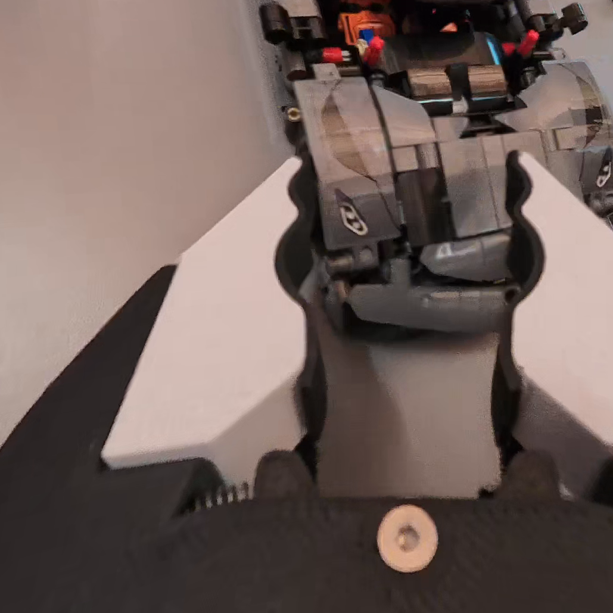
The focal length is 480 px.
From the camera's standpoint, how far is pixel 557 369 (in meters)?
0.07

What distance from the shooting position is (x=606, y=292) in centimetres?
7.6

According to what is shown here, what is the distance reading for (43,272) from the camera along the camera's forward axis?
0.18m

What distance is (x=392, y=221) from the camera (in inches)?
5.76

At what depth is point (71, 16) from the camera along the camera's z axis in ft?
0.64

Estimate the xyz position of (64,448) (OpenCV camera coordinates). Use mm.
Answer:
(-29, 16, 74)

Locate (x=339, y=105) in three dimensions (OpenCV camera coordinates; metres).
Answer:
(0.011, -0.064, 0.143)

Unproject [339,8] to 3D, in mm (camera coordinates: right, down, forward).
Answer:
(12, -112, 163)

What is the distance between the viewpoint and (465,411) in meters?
0.18

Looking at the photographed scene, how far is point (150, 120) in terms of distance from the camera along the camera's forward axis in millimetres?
191

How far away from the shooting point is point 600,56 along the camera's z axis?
0.23 m

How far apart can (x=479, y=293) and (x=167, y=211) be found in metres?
0.12

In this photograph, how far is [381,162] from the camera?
0.14 meters
